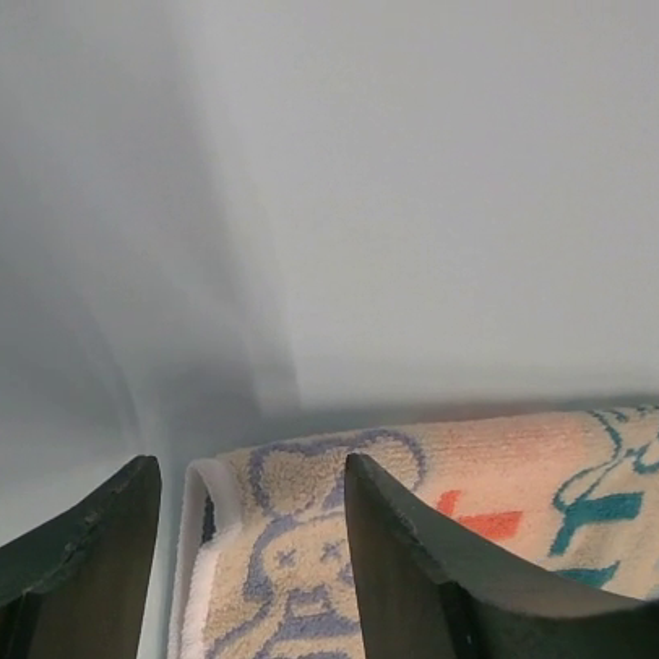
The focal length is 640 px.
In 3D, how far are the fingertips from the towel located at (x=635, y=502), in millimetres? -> around 176 mm
